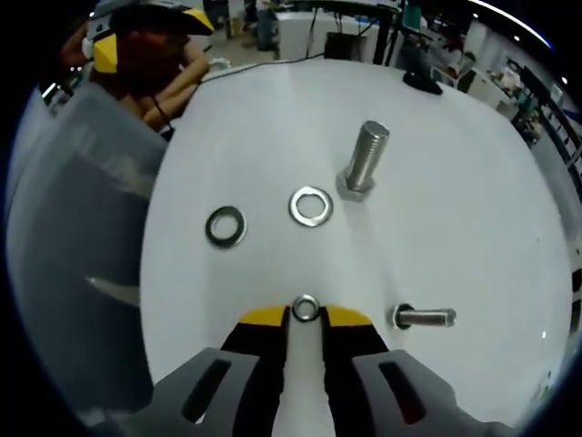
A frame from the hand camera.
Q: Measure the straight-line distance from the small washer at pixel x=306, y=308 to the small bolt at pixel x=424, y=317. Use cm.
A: 7.7cm
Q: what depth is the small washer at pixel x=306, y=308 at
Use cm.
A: 12.3cm
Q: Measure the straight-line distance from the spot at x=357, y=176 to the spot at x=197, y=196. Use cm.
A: 14.1cm
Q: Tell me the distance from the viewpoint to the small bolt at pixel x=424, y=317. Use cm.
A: 8.0cm
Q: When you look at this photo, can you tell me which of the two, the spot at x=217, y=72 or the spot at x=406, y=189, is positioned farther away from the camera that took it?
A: The spot at x=217, y=72
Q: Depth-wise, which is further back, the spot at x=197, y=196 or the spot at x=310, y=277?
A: The spot at x=197, y=196
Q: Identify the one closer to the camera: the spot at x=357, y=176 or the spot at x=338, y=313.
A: The spot at x=338, y=313
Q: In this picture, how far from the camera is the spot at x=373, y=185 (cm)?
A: 14.8cm
